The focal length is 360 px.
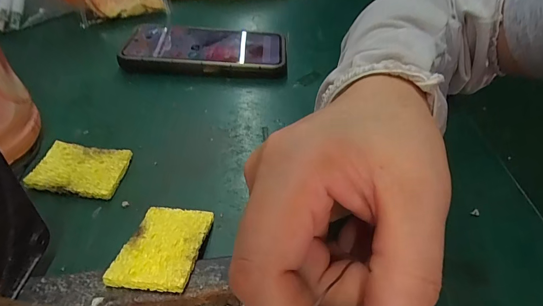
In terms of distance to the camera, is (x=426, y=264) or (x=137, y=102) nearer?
(x=426, y=264)

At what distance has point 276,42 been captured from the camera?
1.176ft

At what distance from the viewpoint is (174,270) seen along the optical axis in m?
0.17

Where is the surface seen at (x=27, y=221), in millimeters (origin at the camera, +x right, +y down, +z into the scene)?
(-118, 33, 172)

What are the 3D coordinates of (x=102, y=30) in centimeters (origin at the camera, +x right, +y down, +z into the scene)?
(-19.2, -13.8, 40.4)

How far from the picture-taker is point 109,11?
0.41m

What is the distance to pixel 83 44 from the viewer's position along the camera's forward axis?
38.6cm

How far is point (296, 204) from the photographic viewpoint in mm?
105

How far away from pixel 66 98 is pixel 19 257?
0.561ft

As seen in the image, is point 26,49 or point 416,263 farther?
point 26,49

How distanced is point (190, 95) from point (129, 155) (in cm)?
8.5

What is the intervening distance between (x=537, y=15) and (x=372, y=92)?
0.16 meters

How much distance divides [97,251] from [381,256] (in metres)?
0.16

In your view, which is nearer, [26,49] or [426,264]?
[426,264]

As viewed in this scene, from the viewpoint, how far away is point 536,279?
19.8 cm

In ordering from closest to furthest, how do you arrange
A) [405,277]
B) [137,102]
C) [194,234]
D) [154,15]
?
1. [405,277]
2. [194,234]
3. [137,102]
4. [154,15]

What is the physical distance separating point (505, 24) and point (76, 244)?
31.6cm

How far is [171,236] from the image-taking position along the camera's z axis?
19.1 centimetres

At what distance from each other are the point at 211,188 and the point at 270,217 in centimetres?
13.4

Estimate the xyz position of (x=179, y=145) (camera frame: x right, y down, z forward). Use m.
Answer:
(-0.068, -0.006, 0.264)

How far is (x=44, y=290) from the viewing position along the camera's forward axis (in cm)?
16.8

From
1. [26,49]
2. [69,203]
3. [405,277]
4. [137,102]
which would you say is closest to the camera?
[405,277]

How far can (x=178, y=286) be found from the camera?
0.16 m
